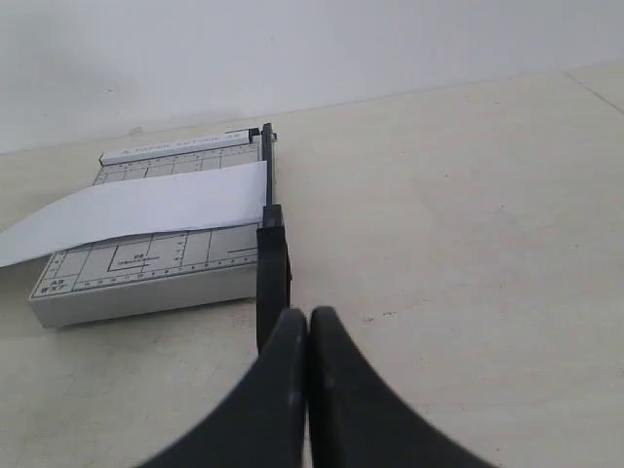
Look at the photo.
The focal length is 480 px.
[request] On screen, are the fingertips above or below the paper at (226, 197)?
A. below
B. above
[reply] A. below
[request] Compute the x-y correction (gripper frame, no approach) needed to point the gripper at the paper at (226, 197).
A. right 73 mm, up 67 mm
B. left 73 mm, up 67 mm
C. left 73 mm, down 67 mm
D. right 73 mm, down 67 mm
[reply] C. left 73 mm, down 67 mm
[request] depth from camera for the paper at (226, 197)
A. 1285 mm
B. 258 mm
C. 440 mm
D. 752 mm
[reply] C. 440 mm
